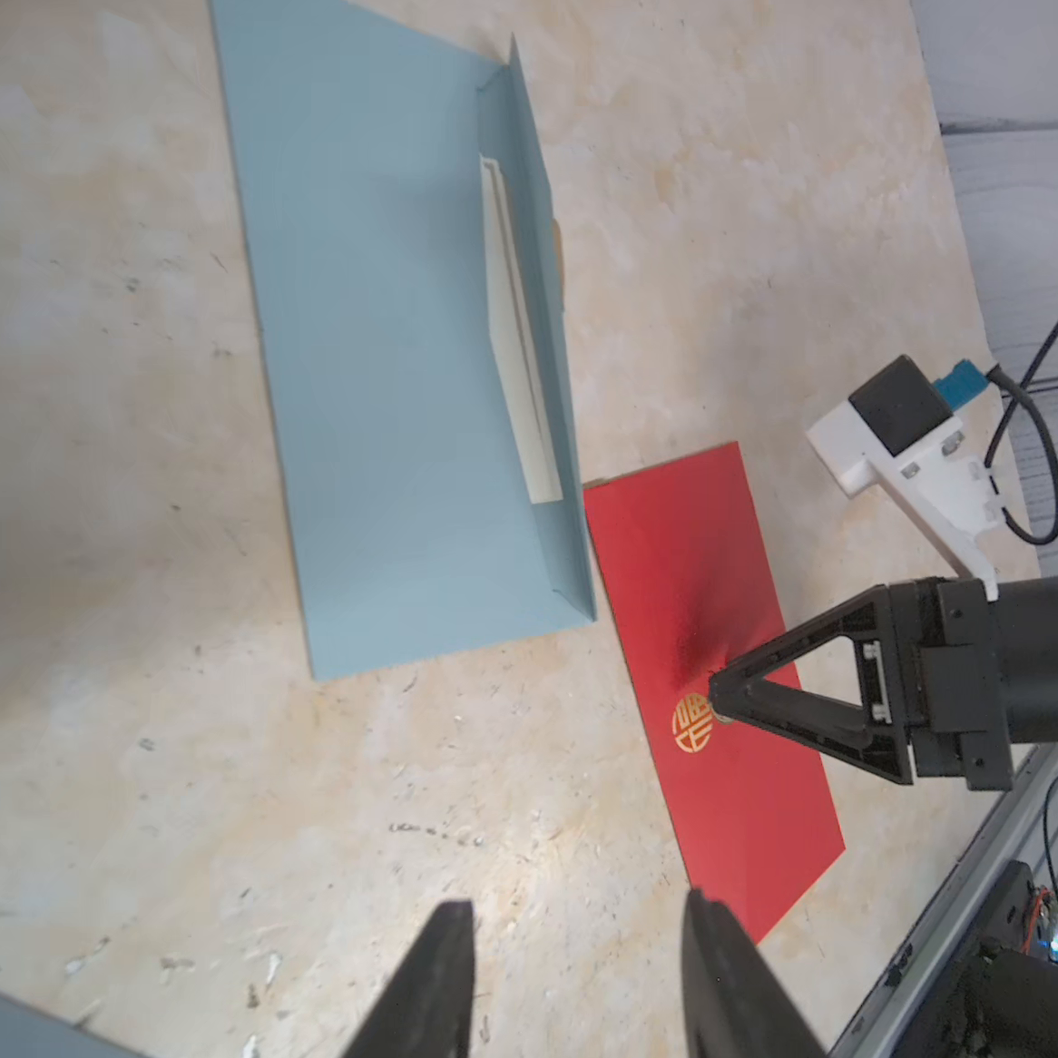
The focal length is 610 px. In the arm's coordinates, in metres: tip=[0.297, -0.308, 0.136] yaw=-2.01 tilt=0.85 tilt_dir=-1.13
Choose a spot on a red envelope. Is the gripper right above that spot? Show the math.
Red envelope: at (673, 524)
Spot straight below the gripper: (338, 797)
Gap right in the image ≈ 0.147 m
Gap up in the image ≈ 0.100 m
Image right, in the arm's axes = (cos(yaw), sin(yaw)) = (cos(-2.01), sin(-2.01)) = (-0.425, -0.905)
Image up, in the arm's axes = (-sin(yaw), cos(yaw)) = (0.905, -0.425)
Move = gap right · image right + gap up · image up = 0.147 · (-0.425, -0.905) + 0.100 · (0.905, -0.425) = (0.028, -0.176) m
Target = tip + move = (0.297, -0.308) + (0.028, -0.176) = (0.325, -0.484) m
Length of the move = √(0.028² + (-0.176)²) = 0.178 m
Lined up (within 0.02 m)? 0.178 ≥ 0.02, so no
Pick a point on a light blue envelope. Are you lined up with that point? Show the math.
Light blue envelope: at (371, 116)
Spot straight below the gripper: (338, 797)
Gap right in the image ≈ -0.001 m
Gap up in the image ≈ 0.219 m
Image right, in the arm's axes = (cos(yaw), sin(yaw)) = (cos(-2.01), sin(-2.01)) = (-0.425, -0.905)
Image up, in the arm's axes = (-sin(yaw), cos(yaw)) = (0.905, -0.425)
Move = gap right · image right + gap up · image up = -0.001 · (-0.425, -0.905) + 0.219 · (0.905, -0.425) = (0.199, -0.092) m
Target = tip + move = (0.297, -0.308) + (0.199, -0.092) = (0.496, -0.400) m
Length of the move = √(0.199² + (-0.092)²) = 0.219 m
Lined up (within 0.02 m)? 0.219 ≥ 0.02, so no
